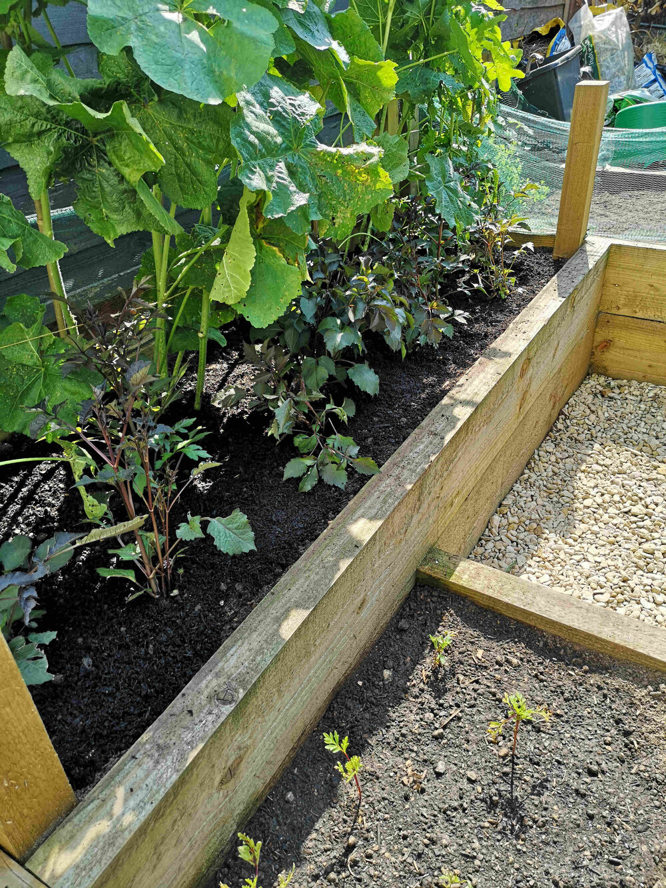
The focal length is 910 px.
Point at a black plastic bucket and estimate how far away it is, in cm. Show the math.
Position in the image: (553, 83)
Endpoints: (539, 109), (575, 46)
Size in pixels = sqrt((575 - 539)**2 + (109 - 46)**2) = 73 px
Physical size ~ 25.8 cm
Distance = focal length * physical size / size in pixels = 910 * 25.8 / 73 = 321.6 cm
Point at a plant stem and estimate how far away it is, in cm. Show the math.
Position in the image: (204, 335)
Endpoints: (198, 410), (209, 207)
Size in pixels = sqrt((209 - 198)**2 + (410 - 207)**2) = 203 px
Physical size ~ 31.4 cm
Distance = focal length * physical size / size in pixels = 910 * 31.4 / 203 = 140.8 cm
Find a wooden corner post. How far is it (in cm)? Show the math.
Position in the image: (581, 165)
Endpoints: (565, 258), (593, 80)
Size in pixels = sqrt((593 - 565)**2 + (258 - 80)**2) = 180 px
Physical size ~ 39.8 cm
Distance = focal length * physical size / size in pixels = 910 * 39.8 / 180 = 201.2 cm
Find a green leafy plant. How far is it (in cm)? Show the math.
Position in the image: (140, 447)
Endpoints: (92, 308), (169, 588)
Size in pixels = sqrt((169 - 92)**2 + (588 - 308)**2) = 290 px
Physical size ~ 38.4 cm
Distance = focal length * physical size / size in pixels = 910 * 38.4 / 290 = 120.5 cm
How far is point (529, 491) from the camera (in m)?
1.922
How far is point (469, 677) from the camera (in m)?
1.304
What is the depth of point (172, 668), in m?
1.137
